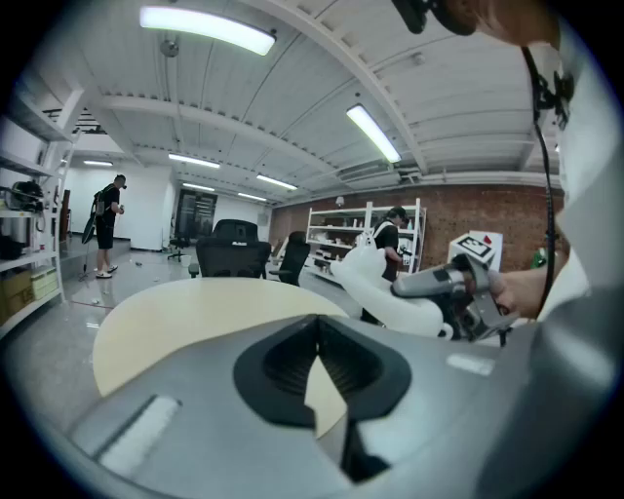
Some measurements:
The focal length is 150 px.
Q1. Hey, which is nearer the camera, the surface at (253, 207) or the surface at (325, 237)?
A1. The surface at (325, 237).

Q2. Is the surface at (299, 127) or the surface at (213, 278) the nearer one?
A2. The surface at (213, 278).

Q3. What depth would a depth sensor at the camera report for the surface at (242, 239)?
A3. Roughly 2.8 ft.

Q4. Which one is more distant from the lens: the surface at (299, 234) or the surface at (406, 163)?
A4. The surface at (406, 163).

Q5. How much distance lies between the surface at (213, 278) and the surface at (299, 127), point to point?
A5. Roughly 8.3 ft.

Q6. Measure how far the surface at (325, 237) and the surface at (242, 239) are from each other.
A6. Roughly 11.4 ft.

Q7. Based on this photo, what's the distance between the surface at (406, 163) and the surface at (253, 207)?
A7. Roughly 17.1 ft.

